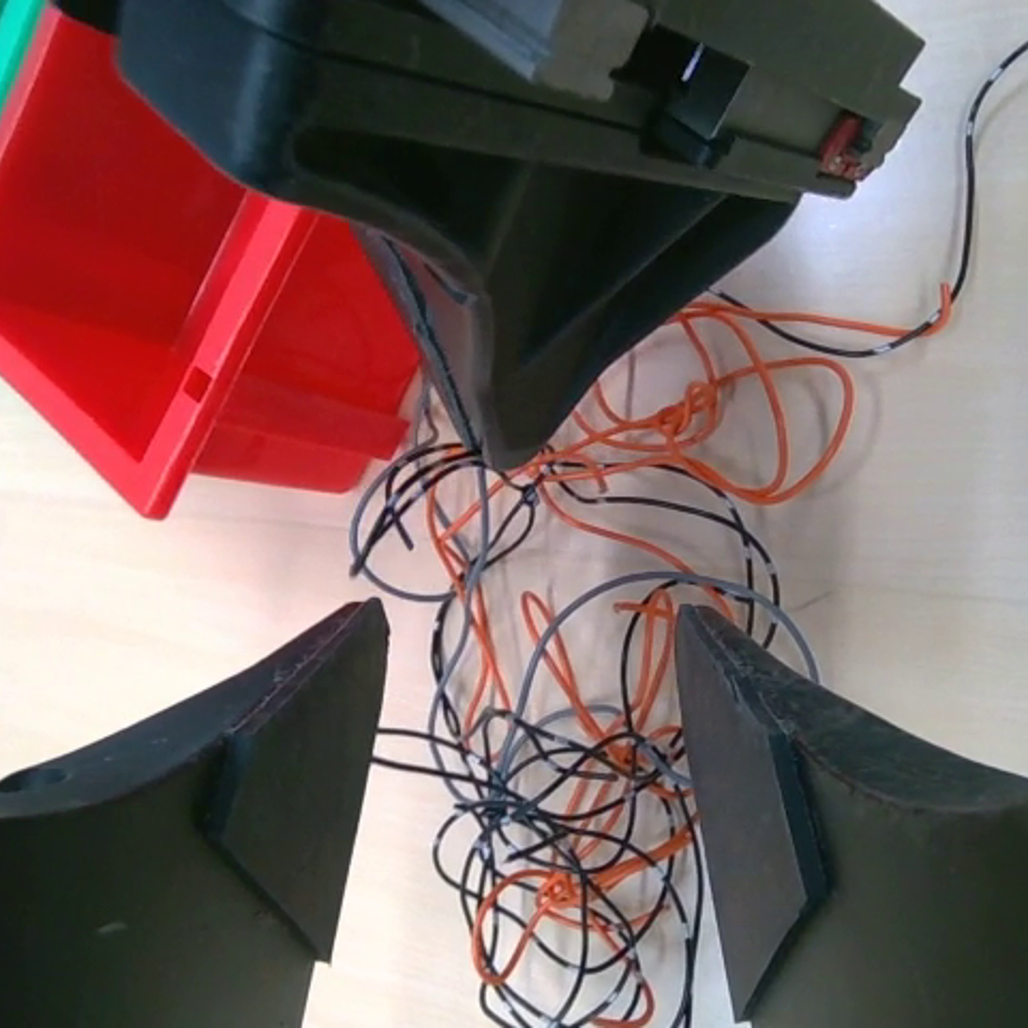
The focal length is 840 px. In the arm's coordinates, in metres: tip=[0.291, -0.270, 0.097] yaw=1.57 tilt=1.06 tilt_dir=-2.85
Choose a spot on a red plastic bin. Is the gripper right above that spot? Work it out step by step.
Red plastic bin: at (106, 303)
Going straight down, the gripper lands at: (681, 613)
Gap right in the image ≈ -0.179 m
Gap up in the image ≈ 0.102 m
Image right, in the arm's axes = (cos(yaw), sin(yaw)) = (cos(1.57), sin(1.57)) = (0.001, 1.000)
Image up, in the arm's axes = (-sin(yaw), cos(yaw)) = (-1.000, 0.001)
Move = gap right · image right + gap up · image up = -0.179 · (0.001, 1.000) + 0.102 · (-1.000, 0.001) = (-0.102, -0.179) m
Target = tip + move = (0.291, -0.270) + (-0.102, -0.179) = (0.189, -0.449) m
Distance to move = √((-0.102)² + (-0.179)²) = 0.206 m
Lined up (within 0.02 m)? 0.206 ≥ 0.02, so no
